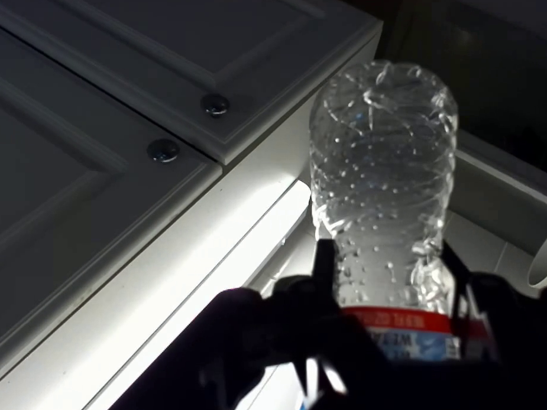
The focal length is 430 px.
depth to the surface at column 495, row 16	52 inches
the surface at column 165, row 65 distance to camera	22 inches
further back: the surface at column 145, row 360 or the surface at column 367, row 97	The surface at column 145, row 360
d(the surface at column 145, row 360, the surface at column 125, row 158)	11 inches
